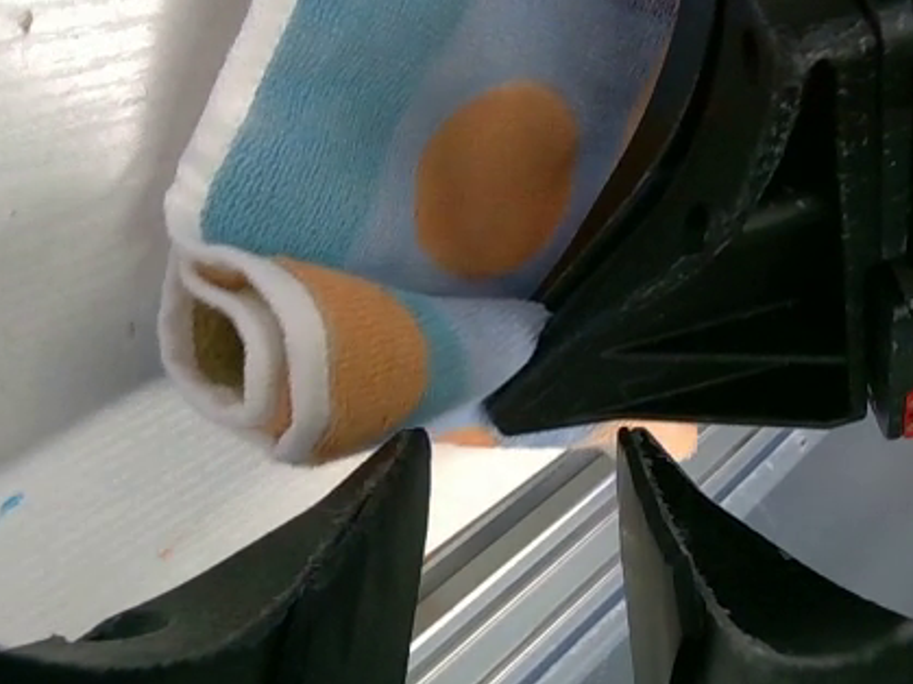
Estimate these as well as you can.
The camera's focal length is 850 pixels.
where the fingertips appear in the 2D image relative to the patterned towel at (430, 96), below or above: Below.
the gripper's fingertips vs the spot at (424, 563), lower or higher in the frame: Higher.
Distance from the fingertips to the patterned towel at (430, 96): 2.9in.
